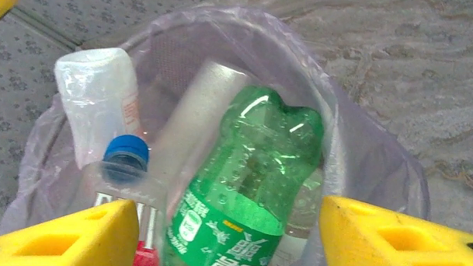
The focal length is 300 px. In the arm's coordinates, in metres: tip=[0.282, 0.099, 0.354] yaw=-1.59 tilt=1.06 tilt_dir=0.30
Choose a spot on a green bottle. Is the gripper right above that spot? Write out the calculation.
Green bottle: at (225, 232)
Going straight down, the gripper lands at: (374, 256)
Gap right in the image ≈ -0.032 m
Gap up in the image ≈ 0.002 m
Image right, in the arm's axes = (cos(yaw), sin(yaw)) = (cos(-1.59), sin(-1.59)) = (-0.019, -1.000)
Image up, in the arm's axes = (-sin(yaw), cos(yaw)) = (1.000, -0.019)
Move = gap right · image right + gap up · image up = -0.032 · (-0.019, -1.000) + 0.002 · (1.000, -0.019) = (0.003, 0.032) m
New position = tip + move = (0.282, 0.099) + (0.003, 0.032) = (0.285, 0.131) m
Distance to move = √(0.003² + 0.032²) = 0.032 m
Lined up (within 0.02 m)? 0.032 ≥ 0.02, so no
